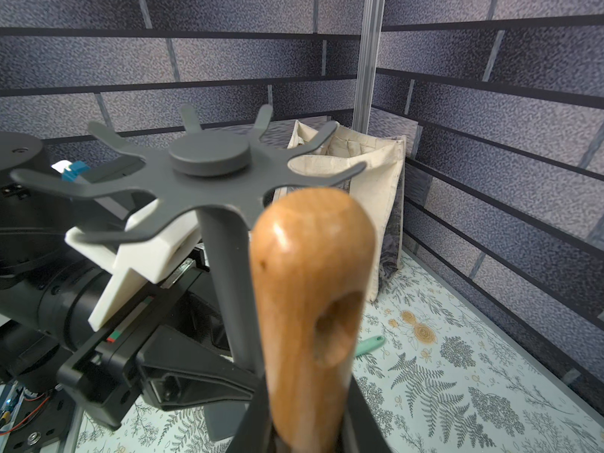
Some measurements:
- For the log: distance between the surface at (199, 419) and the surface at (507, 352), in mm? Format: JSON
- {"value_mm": 541}
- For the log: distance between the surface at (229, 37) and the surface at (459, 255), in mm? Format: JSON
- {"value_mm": 682}
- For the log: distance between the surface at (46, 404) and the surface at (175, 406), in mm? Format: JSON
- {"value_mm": 408}
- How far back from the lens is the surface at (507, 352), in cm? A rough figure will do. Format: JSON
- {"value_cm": 46}
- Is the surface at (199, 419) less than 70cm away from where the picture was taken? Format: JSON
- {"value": true}
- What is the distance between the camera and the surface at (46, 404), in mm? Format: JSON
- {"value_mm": 388}
